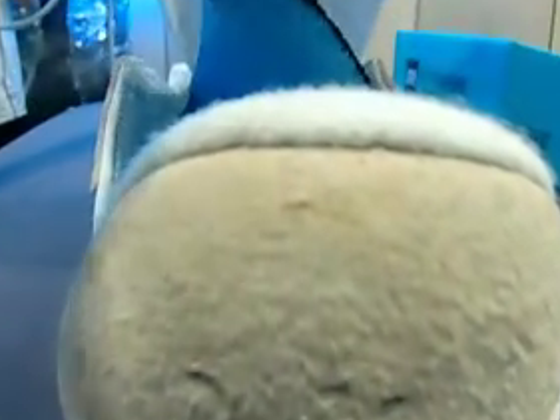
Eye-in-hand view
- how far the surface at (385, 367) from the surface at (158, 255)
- 28 mm or so.
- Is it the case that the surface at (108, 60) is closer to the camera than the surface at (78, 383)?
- No
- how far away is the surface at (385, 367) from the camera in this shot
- The camera is 41 mm from the surface at (385, 367).
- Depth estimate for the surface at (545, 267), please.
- Somewhere near 44 mm.
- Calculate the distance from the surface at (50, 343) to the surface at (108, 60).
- Around 2097 mm, point to point.
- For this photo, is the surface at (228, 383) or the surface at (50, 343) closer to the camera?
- The surface at (228, 383) is closest.
